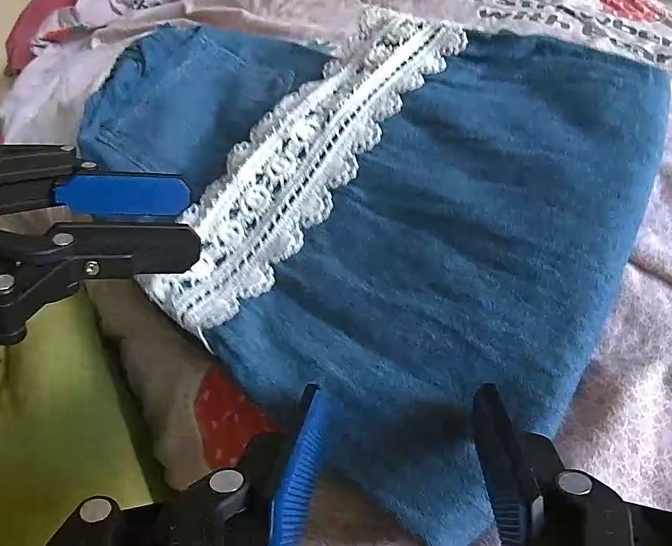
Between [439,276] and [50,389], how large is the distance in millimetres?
183

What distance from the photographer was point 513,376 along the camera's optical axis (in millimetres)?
119

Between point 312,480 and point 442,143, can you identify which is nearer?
point 312,480

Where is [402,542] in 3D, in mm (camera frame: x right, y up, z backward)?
(18, -82, -117)

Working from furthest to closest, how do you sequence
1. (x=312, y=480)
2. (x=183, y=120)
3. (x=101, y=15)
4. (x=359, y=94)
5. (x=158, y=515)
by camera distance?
(x=101, y=15)
(x=183, y=120)
(x=359, y=94)
(x=312, y=480)
(x=158, y=515)

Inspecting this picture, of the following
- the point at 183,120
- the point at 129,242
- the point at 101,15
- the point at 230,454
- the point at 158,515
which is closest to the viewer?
the point at 158,515

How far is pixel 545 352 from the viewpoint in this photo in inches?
4.72

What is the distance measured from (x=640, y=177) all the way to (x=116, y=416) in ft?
0.831

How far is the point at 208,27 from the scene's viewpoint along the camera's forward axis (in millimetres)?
280

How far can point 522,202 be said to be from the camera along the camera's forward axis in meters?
0.152

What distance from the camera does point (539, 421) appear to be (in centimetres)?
10.9

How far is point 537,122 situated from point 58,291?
0.188 meters

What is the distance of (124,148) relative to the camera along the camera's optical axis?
0.236m

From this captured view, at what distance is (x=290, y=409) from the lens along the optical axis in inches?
5.35

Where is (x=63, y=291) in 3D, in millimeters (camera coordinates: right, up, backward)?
(-86, -5, -121)

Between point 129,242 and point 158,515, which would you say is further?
point 129,242

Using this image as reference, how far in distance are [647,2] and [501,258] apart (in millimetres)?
357

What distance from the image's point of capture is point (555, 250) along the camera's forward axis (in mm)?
138

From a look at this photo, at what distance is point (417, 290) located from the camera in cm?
14.6

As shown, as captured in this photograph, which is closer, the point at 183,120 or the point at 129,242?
the point at 129,242

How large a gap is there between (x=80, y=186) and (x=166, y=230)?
5.9 centimetres

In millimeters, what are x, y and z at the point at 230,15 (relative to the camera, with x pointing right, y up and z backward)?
(-119, 271, -409)

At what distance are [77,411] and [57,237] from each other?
0.098m
